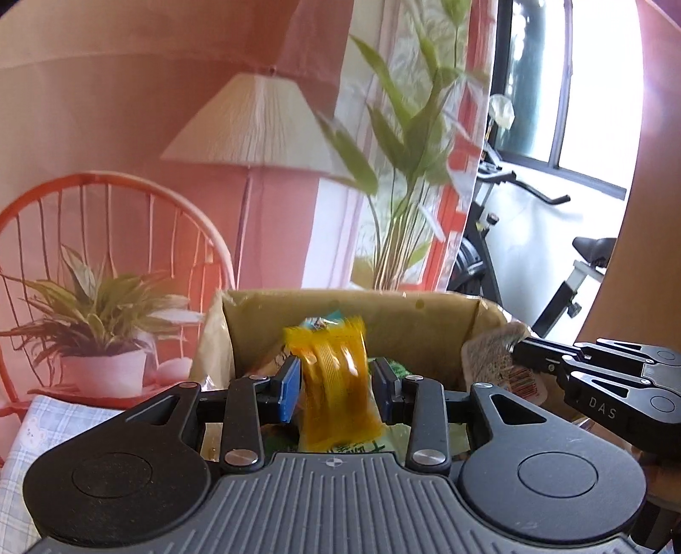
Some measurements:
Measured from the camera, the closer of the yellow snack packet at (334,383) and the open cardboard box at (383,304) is the yellow snack packet.
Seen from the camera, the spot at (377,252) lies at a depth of 553 millimeters.
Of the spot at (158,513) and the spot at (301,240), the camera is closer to the spot at (158,513).
